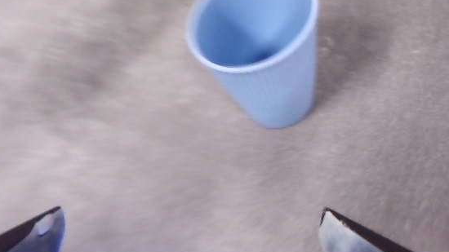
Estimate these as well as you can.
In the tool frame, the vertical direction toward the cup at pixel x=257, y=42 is up.
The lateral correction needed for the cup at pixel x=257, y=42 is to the right.
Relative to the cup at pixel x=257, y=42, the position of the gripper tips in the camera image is lower.
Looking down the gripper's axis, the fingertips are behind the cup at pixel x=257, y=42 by 19 cm.
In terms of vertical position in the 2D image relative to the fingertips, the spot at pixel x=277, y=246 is further down.
